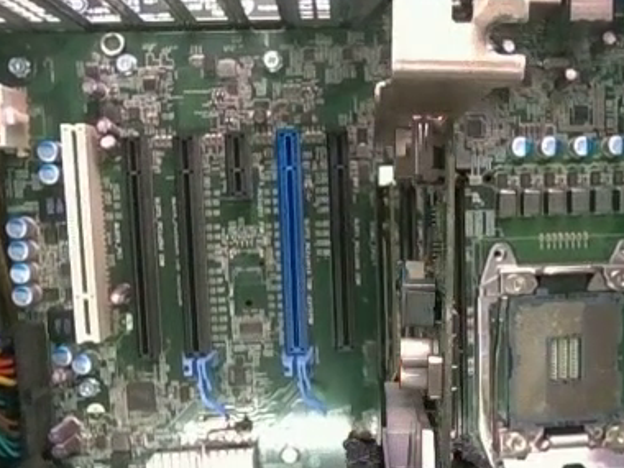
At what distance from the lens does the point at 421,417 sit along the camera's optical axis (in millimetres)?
141

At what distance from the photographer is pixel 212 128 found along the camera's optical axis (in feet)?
0.892

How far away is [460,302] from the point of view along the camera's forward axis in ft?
0.875

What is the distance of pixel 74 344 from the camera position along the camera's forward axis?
0.902 ft

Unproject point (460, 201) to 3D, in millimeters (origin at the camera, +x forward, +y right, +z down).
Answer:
(264, 62, -14)

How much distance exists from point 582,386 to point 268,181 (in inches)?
6.38

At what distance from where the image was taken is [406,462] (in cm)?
12.9

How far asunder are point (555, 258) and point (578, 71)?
0.262 ft

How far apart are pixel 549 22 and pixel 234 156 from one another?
141mm

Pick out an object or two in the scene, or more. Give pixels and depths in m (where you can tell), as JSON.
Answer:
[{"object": "black connector", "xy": [337, 242], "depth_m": 0.269}, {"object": "square processor socket", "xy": [568, 353], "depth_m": 0.270}, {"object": "green motherboard", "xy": [237, 403], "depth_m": 0.276}, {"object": "gpu", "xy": [411, 353]}]

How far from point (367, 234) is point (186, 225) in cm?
7.3

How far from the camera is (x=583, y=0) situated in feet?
0.773

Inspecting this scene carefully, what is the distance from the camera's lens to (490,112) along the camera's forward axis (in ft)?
0.879

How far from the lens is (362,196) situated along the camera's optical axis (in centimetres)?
27.0

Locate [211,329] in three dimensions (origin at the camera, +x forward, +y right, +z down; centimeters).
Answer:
(27.4, -4.1, 4.0)
